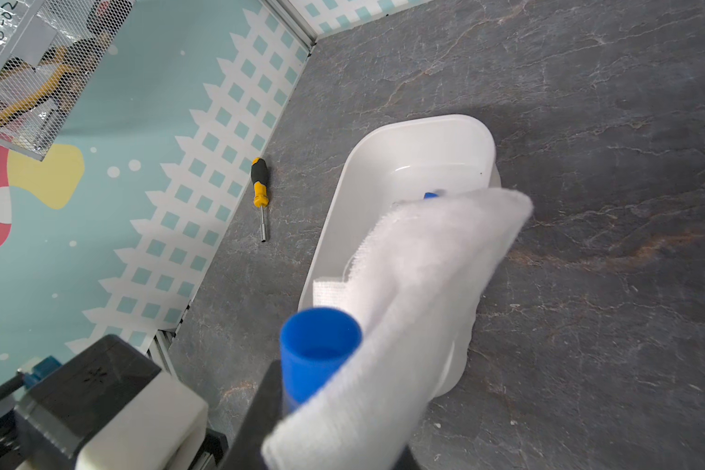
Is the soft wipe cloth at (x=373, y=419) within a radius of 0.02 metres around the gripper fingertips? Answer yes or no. no
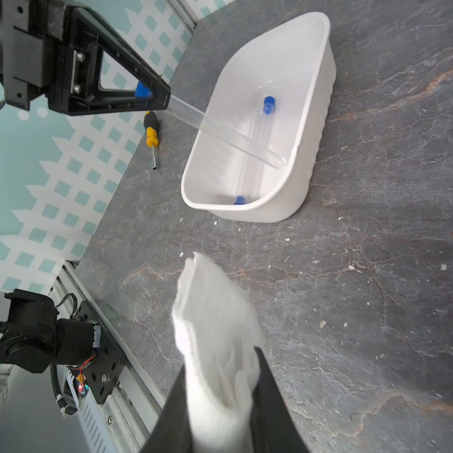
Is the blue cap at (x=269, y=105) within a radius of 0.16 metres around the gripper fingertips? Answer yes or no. no
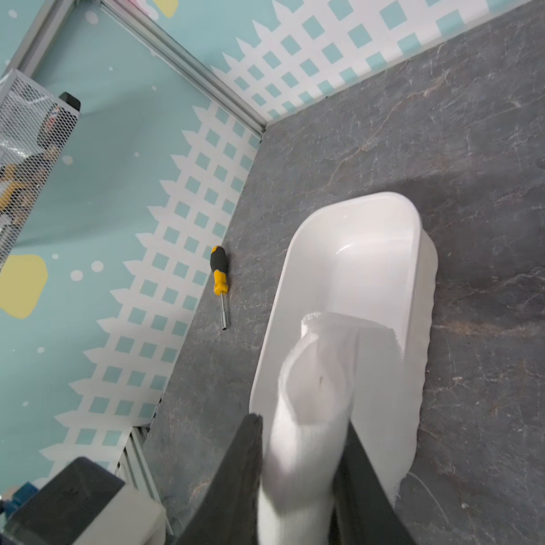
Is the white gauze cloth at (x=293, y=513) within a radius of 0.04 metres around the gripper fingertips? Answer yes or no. yes
